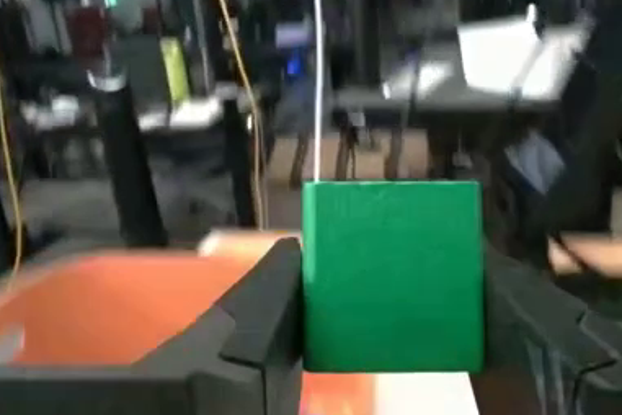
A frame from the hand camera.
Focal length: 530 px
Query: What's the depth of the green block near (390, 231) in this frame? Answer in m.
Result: 0.088 metres
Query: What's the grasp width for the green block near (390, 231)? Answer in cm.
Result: 2.9 centimetres
